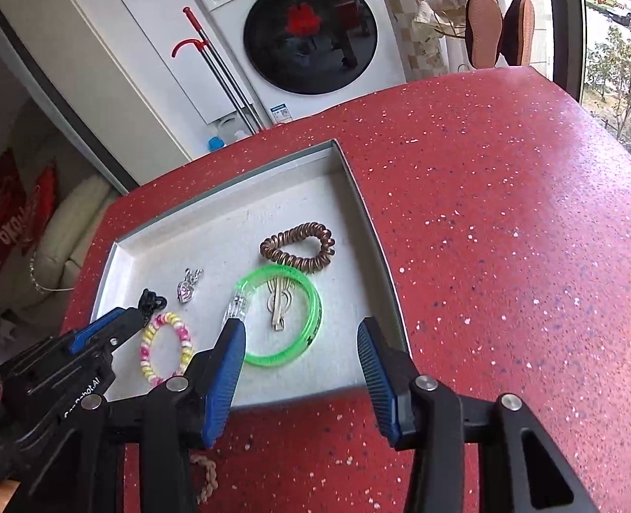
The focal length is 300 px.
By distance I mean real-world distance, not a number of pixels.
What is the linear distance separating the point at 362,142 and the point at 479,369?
0.248m

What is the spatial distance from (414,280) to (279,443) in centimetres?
14.3

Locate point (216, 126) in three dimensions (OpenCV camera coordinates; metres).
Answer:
(-0.443, -0.587, 1.214)

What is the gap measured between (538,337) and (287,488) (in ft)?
0.604

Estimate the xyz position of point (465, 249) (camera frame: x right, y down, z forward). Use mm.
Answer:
(109, -5, 200)

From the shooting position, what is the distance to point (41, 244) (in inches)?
28.15

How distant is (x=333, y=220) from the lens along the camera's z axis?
0.252 m

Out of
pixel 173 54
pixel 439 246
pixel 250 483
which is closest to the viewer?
pixel 250 483

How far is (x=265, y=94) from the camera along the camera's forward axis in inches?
42.66

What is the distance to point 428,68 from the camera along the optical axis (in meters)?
1.033

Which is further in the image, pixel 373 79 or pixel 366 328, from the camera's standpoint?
pixel 373 79

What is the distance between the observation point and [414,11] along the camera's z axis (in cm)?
83.8

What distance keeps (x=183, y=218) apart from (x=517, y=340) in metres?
0.327

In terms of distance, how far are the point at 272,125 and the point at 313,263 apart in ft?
3.797

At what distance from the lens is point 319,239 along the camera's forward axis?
0.736 feet

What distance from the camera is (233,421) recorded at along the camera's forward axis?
18.6cm

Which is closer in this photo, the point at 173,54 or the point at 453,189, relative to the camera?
the point at 453,189

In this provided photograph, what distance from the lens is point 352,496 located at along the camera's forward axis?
0.443ft

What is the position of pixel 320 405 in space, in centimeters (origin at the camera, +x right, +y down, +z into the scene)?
(0.4, 9.5, 17.5)

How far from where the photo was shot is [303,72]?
1009 millimetres

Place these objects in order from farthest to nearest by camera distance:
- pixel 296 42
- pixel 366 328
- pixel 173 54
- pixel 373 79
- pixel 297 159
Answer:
1. pixel 373 79
2. pixel 296 42
3. pixel 173 54
4. pixel 297 159
5. pixel 366 328

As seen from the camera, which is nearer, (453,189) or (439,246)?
(439,246)

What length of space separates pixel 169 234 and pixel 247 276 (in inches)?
5.91
